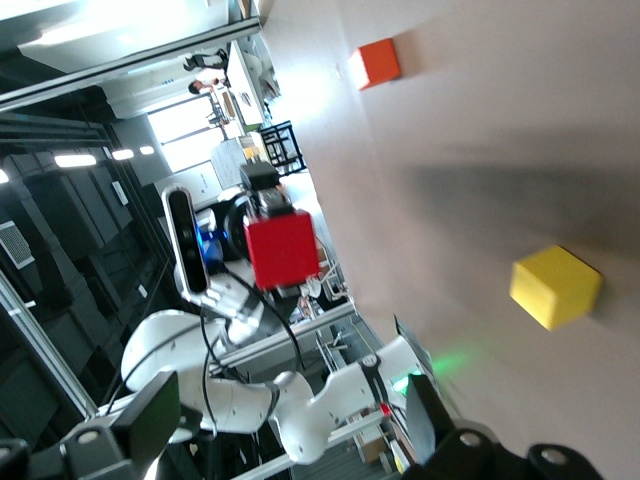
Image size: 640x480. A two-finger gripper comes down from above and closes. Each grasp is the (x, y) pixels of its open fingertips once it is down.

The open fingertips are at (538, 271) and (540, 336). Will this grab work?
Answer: No

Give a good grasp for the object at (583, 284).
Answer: [[531, 246], [592, 313]]

